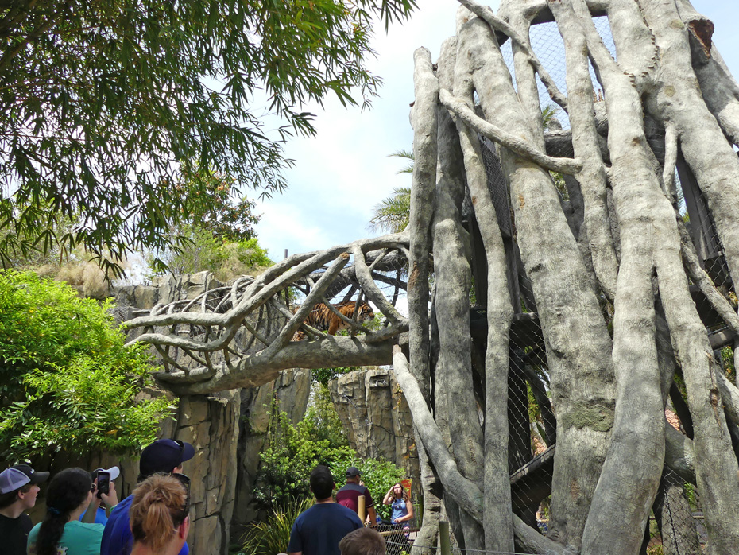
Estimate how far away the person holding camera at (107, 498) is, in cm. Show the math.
Endpoints: (114, 466), (103, 525)
Physical size ≈ 31.5 cm
Apparent size = √((114 - 103)² + (525 - 466)²) = 60 px
Focal length ≈ 560 px
Distance from the camera = focal length · physical size / apparent size = 560 · 31.5 / 60 = 294.0 cm
